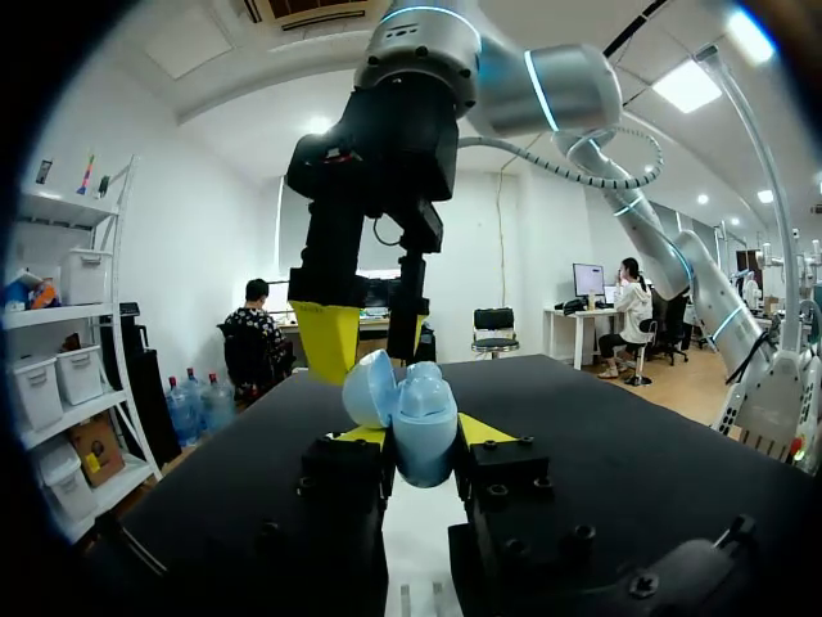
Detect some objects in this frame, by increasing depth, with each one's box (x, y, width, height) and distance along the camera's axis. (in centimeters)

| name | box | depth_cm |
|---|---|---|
| black chair | [624, 319, 34, 67] | 172.0 |
| black chair | [218, 324, 77, 73] | 180.5 |
| black chair | [471, 308, 49, 51] | 206.0 |
| white desk | [546, 308, 73, 62] | 210.9 |
| white desk | [277, 317, 112, 17] | 226.3 |
| computer monitor | [573, 264, 32, 33] | 247.9 |

